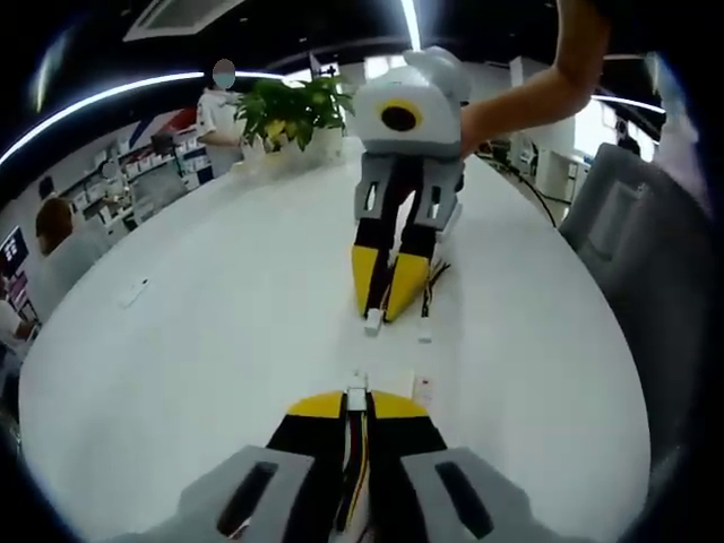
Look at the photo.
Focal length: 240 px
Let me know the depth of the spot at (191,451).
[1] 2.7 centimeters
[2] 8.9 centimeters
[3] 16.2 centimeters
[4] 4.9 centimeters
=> 2
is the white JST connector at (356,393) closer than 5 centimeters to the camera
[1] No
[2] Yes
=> 1
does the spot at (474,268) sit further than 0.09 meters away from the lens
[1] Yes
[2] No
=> 1
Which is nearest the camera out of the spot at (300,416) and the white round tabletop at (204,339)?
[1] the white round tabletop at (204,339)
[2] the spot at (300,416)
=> 2
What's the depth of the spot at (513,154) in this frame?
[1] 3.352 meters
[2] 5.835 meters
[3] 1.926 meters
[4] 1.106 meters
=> 1
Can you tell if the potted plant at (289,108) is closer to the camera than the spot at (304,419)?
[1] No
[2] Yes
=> 1
